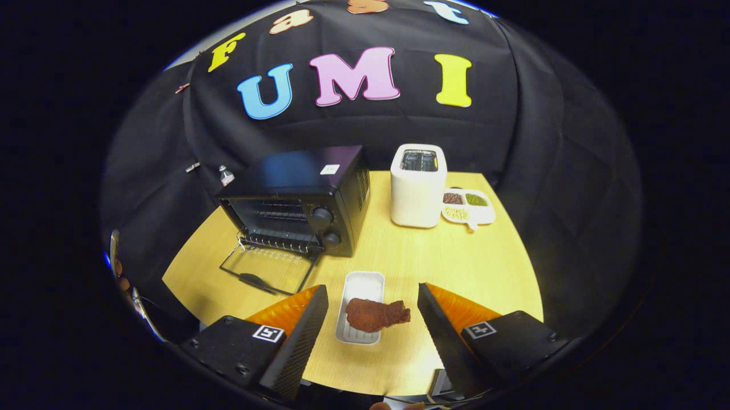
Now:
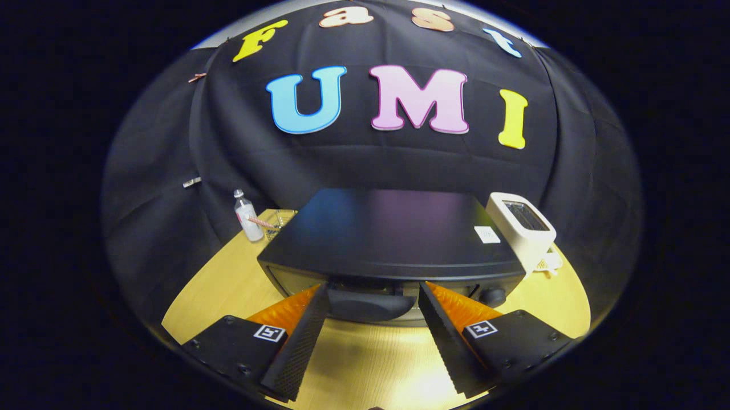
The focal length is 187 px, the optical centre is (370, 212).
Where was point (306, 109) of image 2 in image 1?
[267, 100]
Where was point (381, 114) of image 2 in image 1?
[322, 94]
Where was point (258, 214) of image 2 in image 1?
hidden
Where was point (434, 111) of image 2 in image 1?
[365, 84]
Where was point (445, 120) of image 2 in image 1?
[376, 89]
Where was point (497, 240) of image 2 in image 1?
[333, 172]
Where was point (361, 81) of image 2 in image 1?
[304, 71]
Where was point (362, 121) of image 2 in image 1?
[310, 101]
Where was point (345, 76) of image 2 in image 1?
[292, 70]
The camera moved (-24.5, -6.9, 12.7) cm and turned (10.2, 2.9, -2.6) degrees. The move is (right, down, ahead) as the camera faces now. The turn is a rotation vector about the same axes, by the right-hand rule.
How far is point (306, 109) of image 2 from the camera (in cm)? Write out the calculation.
Same point in image 1: (267, 100)
Lens distortion: too large to triangulate
Depth by eye ≈ 55.0 cm
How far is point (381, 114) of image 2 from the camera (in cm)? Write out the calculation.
Same point in image 1: (322, 94)
Lens distortion: too large to triangulate
Depth by eye ≈ 55.6 cm
